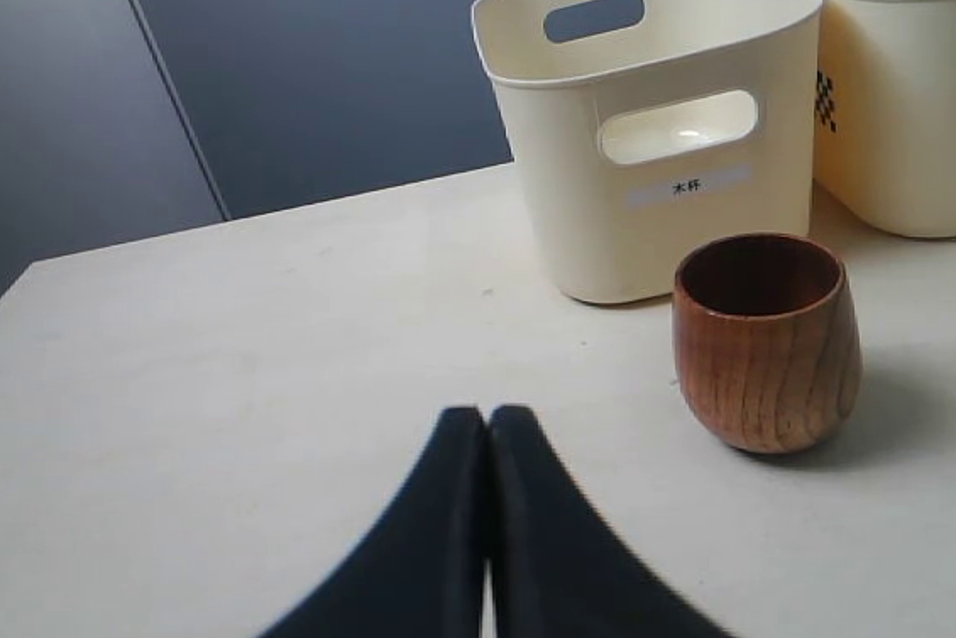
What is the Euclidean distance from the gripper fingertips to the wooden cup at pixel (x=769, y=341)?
The wooden cup at pixel (x=769, y=341) is 24.7 cm away.

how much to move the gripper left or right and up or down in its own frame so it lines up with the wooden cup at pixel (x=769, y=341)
In gripper coordinates, pointing the fingers straight at the wooden cup at pixel (x=769, y=341) calls for a shift of 11.6 cm right and 8.1 cm down.

